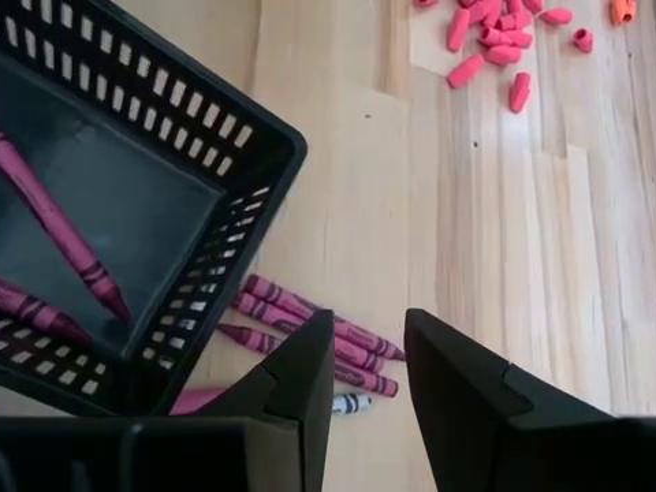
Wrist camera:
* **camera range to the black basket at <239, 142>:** 17.9 centimeters
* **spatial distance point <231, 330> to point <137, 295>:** 4.0 centimeters
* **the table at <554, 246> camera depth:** 29.4 centimeters
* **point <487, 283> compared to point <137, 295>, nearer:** point <137, 295>
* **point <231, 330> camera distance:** 18.8 centimeters
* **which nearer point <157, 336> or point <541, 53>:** point <157, 336>
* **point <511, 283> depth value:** 27.0 centimeters
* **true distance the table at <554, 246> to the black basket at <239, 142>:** 22.5 centimeters
